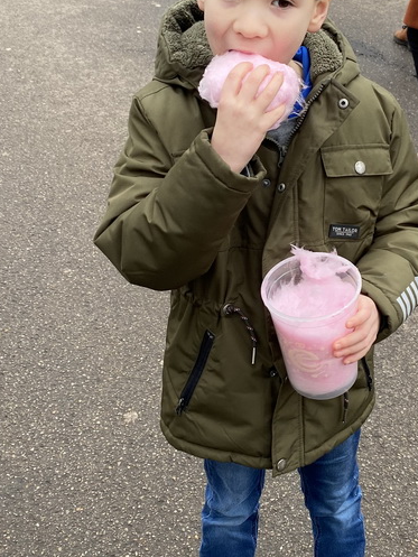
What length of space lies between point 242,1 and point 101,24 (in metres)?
5.47

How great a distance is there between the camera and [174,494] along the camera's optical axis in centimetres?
261

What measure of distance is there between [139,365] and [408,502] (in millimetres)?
1077

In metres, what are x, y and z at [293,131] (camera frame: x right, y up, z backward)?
(0.16, 0.27, -1.64)

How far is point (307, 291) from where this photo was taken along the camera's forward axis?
1590mm

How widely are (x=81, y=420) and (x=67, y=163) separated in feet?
6.69

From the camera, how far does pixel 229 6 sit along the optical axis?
59.1 inches

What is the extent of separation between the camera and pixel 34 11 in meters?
6.97

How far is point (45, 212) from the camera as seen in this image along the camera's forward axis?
417 centimetres

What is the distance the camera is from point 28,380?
311cm

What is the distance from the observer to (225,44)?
1501mm

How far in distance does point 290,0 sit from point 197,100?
0.25 m

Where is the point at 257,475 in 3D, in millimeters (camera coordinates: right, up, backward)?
(106, -429, -1923)

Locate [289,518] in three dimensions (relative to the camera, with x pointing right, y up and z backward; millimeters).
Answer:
(232, -686, -2527)

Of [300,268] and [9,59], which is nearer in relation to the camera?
[300,268]

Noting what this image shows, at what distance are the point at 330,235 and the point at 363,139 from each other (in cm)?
20

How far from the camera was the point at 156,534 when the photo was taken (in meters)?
2.49

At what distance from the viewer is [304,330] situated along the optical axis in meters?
1.51

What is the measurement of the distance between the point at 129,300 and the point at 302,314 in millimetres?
2013

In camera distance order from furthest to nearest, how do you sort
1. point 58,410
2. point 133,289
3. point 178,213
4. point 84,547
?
point 133,289 > point 58,410 > point 84,547 > point 178,213

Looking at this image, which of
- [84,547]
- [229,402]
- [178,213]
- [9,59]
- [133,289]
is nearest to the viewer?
[178,213]

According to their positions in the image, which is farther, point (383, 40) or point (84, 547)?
point (383, 40)
